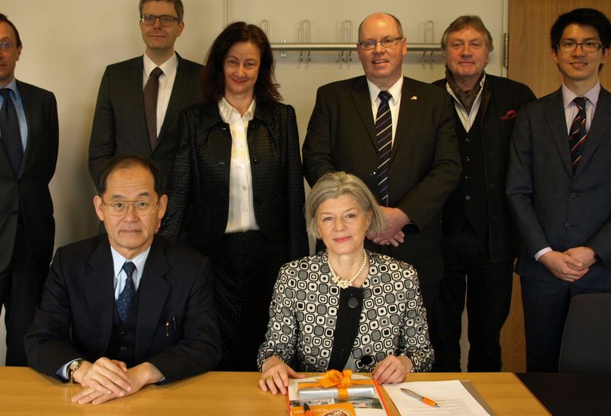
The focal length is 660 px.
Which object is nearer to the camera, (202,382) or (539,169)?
(202,382)

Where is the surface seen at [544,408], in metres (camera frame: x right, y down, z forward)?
(0.59, 0.50, 1.65)

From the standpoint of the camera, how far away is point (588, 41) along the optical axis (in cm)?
289

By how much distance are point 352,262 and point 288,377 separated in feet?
1.56

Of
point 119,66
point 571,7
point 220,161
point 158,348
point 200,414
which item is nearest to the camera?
point 200,414

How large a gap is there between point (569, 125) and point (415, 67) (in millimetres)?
1399

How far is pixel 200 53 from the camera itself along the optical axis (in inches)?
158

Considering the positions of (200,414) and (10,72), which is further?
(10,72)

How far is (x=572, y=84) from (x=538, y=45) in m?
1.33

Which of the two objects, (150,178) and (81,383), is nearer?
(81,383)

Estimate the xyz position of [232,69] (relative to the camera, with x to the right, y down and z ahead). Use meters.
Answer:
(-0.31, -0.60, 2.89)

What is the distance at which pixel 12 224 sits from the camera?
307 centimetres

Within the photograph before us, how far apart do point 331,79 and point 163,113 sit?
1.19 m

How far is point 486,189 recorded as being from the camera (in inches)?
123

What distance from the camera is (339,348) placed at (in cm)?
209

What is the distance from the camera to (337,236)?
2.14 meters

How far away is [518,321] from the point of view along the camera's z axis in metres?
4.29

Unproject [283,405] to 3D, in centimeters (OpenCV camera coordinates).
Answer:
(-6, 50, 167)

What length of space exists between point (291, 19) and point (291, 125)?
1345 millimetres

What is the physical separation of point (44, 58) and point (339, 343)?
2837 millimetres

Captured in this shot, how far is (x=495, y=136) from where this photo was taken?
314 centimetres

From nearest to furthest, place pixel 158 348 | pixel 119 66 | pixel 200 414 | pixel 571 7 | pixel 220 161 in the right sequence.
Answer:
pixel 200 414
pixel 158 348
pixel 220 161
pixel 119 66
pixel 571 7

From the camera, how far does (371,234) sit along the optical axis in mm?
2359
